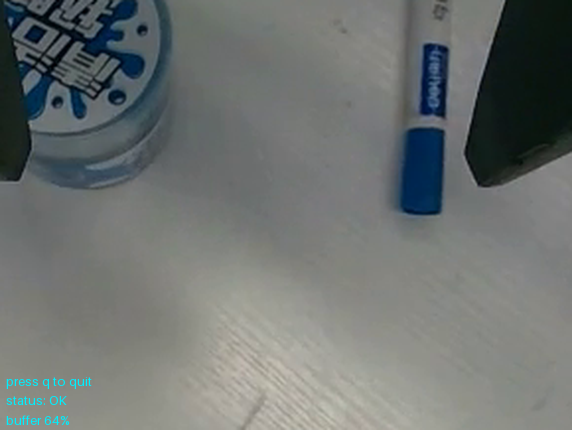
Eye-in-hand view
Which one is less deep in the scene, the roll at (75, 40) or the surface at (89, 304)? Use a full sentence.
From the camera's viewpoint, the closer of the roll at (75, 40) and the surface at (89, 304) is the roll at (75, 40).

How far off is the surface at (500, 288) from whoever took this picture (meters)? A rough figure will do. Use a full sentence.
In this image, the depth of the surface at (500, 288) is roughly 0.30 meters.

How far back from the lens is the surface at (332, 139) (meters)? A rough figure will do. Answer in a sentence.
The distance between the camera and the surface at (332, 139) comes out to 0.30 meters.

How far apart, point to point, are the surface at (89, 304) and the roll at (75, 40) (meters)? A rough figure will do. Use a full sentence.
The surface at (89, 304) and the roll at (75, 40) are 0.10 meters apart.

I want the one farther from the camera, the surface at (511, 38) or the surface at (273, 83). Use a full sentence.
Checking the surface at (511, 38) against the surface at (273, 83), the farther from the camera turns out to be the surface at (273, 83).

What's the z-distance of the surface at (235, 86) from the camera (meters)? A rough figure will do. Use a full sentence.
In camera coordinates, the surface at (235, 86) has a depth of 0.30 meters.

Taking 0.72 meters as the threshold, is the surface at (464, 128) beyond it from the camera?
Nope.

